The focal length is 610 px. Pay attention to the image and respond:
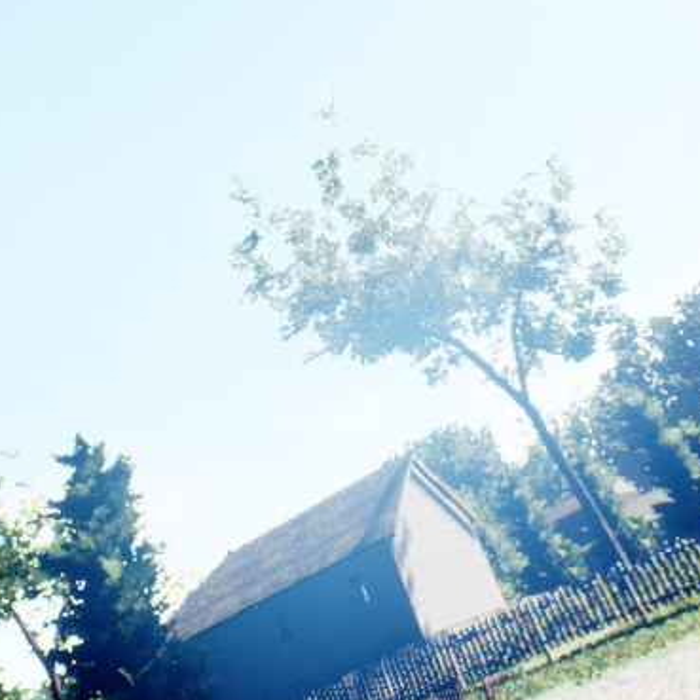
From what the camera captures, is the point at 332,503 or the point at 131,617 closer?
the point at 131,617

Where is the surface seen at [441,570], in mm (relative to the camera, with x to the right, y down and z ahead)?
(5007, 11642, 32422)

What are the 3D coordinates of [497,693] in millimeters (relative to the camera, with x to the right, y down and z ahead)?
(3456, 7828, 13979)

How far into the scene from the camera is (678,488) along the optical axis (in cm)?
4002

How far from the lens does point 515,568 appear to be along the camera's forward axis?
64.2 meters

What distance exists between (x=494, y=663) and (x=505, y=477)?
30809 mm

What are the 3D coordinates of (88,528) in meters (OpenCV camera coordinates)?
(-8.96, 6.17, 22.18)

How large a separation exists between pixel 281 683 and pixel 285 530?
8.89 meters

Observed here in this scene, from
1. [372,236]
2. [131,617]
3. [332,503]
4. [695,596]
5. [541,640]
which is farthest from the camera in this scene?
[332,503]

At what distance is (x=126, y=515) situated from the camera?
71.9 ft

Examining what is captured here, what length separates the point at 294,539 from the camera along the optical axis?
36.7 m

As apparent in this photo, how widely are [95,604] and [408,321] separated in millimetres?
18166

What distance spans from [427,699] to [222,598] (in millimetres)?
21651

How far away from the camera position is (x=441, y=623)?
29.8 m

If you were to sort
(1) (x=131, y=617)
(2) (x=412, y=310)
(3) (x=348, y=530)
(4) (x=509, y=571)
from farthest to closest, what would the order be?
1. (4) (x=509, y=571)
2. (3) (x=348, y=530)
3. (2) (x=412, y=310)
4. (1) (x=131, y=617)

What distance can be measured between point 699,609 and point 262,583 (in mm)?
26446

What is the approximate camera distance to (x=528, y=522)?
145ft

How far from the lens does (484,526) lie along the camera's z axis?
6846 cm

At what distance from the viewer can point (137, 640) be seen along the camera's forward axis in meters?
20.8

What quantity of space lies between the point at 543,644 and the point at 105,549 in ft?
47.1

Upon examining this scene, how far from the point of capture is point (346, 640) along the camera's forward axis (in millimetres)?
30399

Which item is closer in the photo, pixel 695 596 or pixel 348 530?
pixel 695 596
